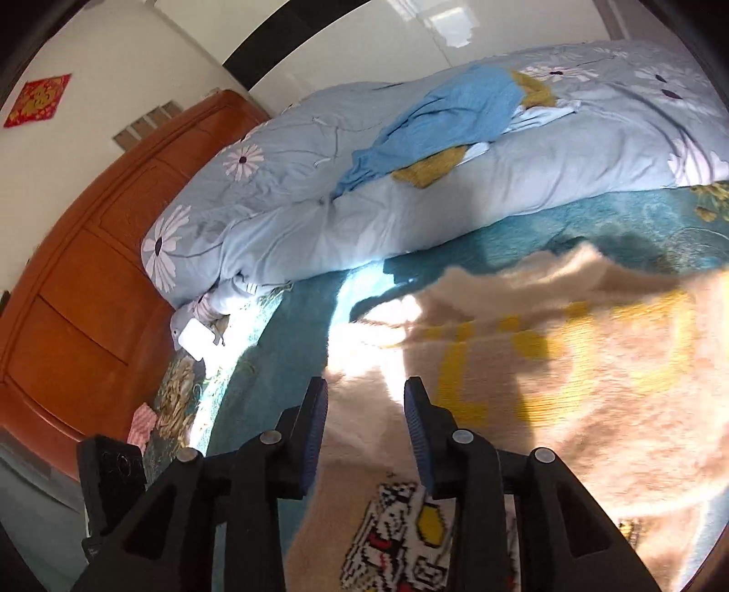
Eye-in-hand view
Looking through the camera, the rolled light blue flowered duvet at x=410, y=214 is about 30.3 centimetres away.
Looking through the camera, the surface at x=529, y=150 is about 23.2 centimetres away.
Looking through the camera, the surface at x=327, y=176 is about 65.2 centimetres away.
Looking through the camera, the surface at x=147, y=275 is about 59.1 centimetres away.
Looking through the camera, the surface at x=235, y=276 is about 49.9 centimetres away.
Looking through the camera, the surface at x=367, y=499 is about 17.3 centimetres away.
